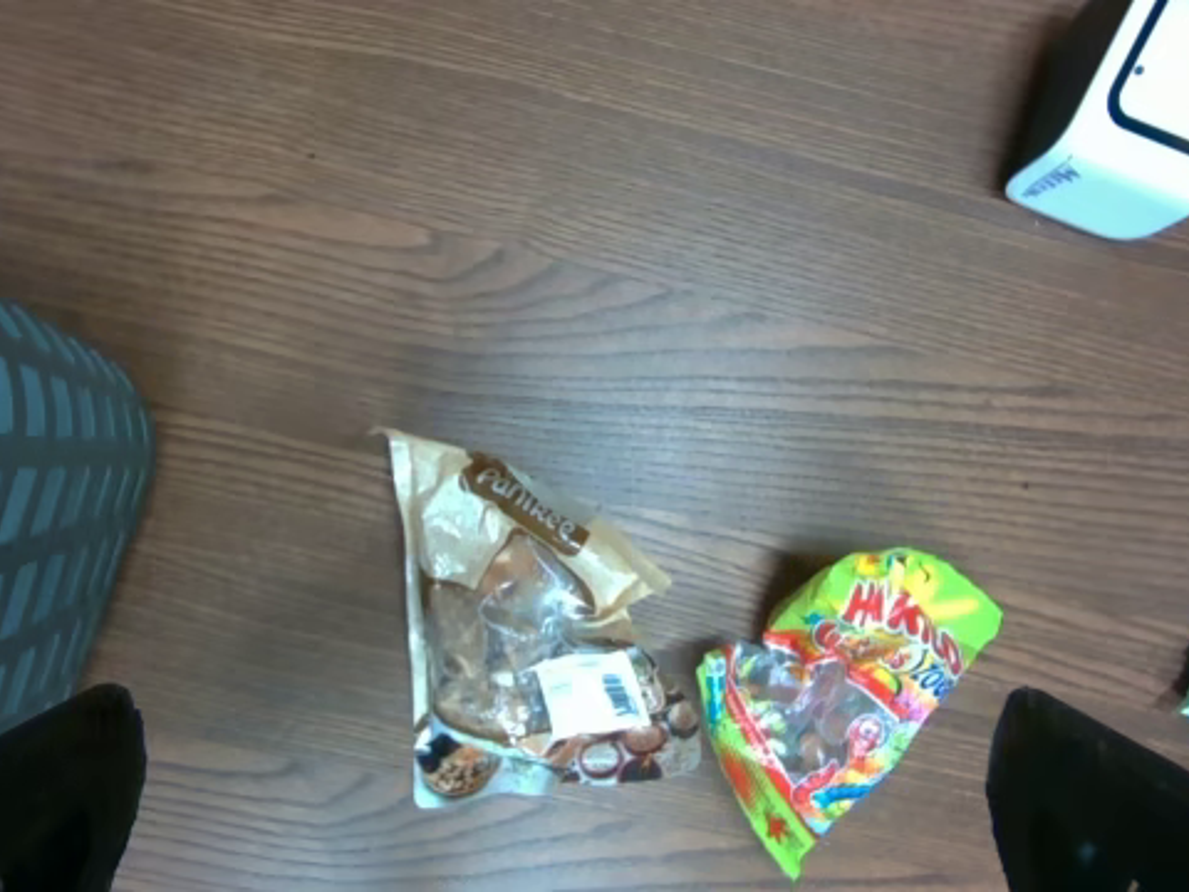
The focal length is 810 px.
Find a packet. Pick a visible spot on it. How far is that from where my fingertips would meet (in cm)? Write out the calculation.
Where the fingertips would meet: at (549, 733), depth ~ 9.5 cm
Packet: at (818, 697), depth ~ 40.1 cm
Ahead = object depth - fingertip depth = 40.1 - 9.5 = 30.6 cm
Right of the fingertips ~ 13.2 cm
Down from the fingertips ~ 9.1 cm
Total distance = sqrt(ahead**2 + right**2 + down**2) = sqrt(30.6**2 + 13.2**2 + 9.1**2) = 34.5 cm
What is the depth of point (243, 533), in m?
0.41
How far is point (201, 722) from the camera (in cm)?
41.3
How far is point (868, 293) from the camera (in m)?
0.45
